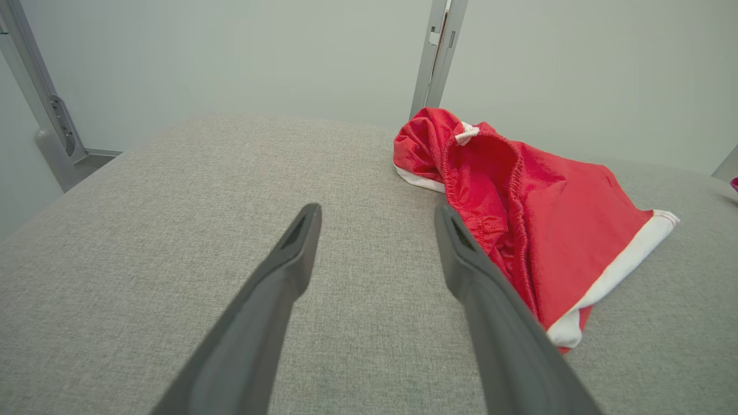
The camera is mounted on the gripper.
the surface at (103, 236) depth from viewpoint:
21.8cm
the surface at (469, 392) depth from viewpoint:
16.4cm
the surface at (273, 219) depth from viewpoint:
24.7cm
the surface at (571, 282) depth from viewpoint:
18.9cm
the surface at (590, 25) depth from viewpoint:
62.2cm
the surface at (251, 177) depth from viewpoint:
29.5cm
